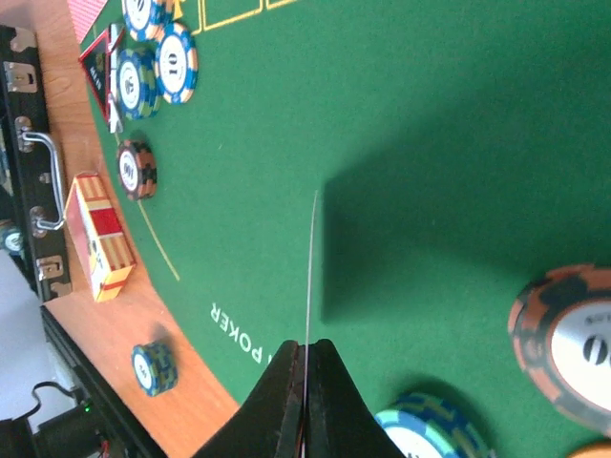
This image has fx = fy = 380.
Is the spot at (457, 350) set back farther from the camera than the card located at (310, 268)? no
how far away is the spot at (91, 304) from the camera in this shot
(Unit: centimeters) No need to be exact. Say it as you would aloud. forty-two centimetres
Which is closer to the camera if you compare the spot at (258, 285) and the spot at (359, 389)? the spot at (359, 389)
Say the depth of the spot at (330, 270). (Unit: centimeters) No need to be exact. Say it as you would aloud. fifteen centimetres
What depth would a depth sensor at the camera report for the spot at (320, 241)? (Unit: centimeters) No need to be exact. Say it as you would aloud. fifteen centimetres
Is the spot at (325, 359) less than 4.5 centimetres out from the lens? no
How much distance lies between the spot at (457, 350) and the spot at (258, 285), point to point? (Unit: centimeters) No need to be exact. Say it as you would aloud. ten centimetres
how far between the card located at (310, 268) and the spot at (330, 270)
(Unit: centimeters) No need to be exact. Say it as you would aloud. one centimetre
